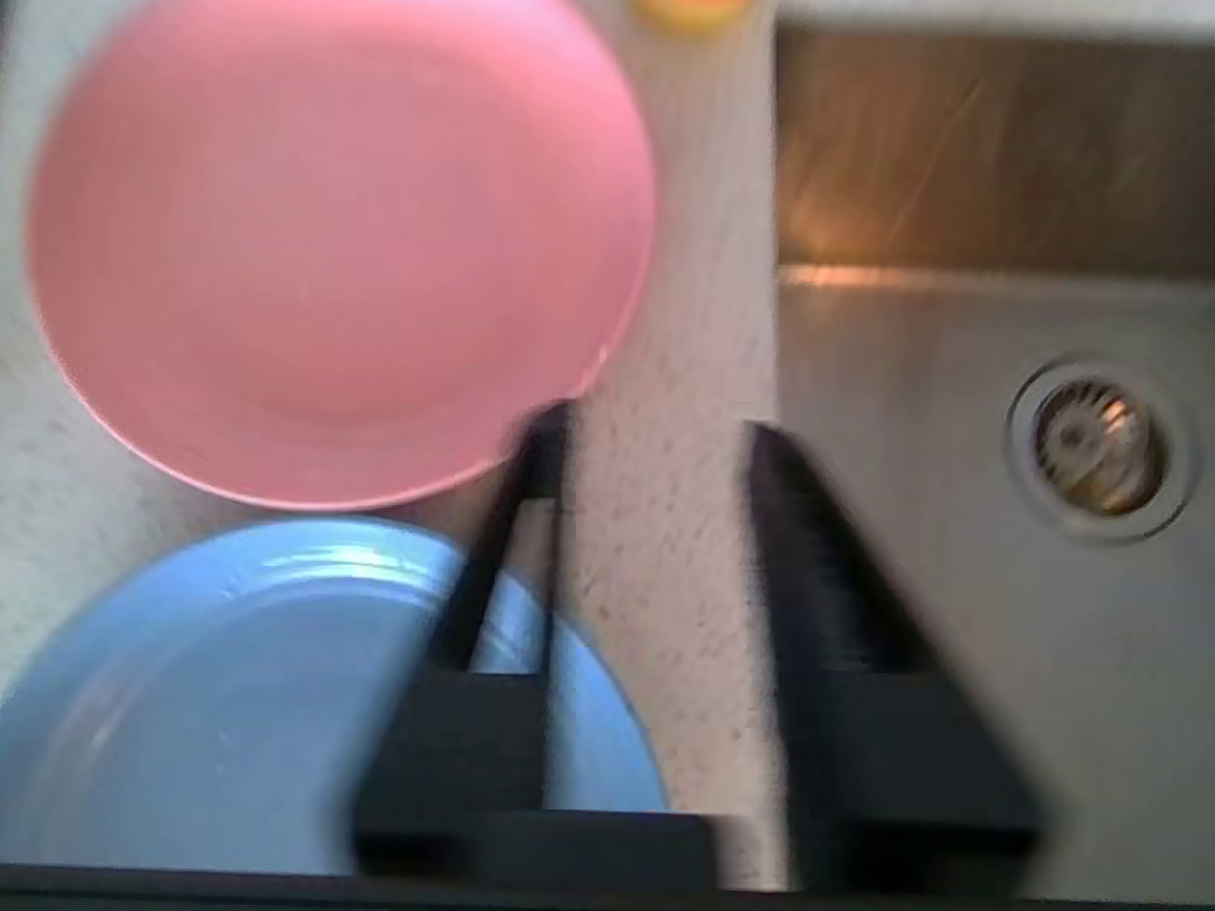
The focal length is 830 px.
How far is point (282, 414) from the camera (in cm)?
25.9
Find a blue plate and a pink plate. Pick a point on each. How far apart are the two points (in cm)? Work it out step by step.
Blue plate: pixel (178, 741), depth ≈ 24.4 cm
Pink plate: pixel (341, 217), depth ≈ 28.4 cm
Gap across the image ≈ 17.1 cm
Depth gap = 28.4 - 24.4 = 4.0 cm
Total distance = √(gap across the image² + depth gap²) = √(17.1² + 4.0²) = 17.6 cm
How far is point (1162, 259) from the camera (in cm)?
48.9
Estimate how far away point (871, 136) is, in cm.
39.7
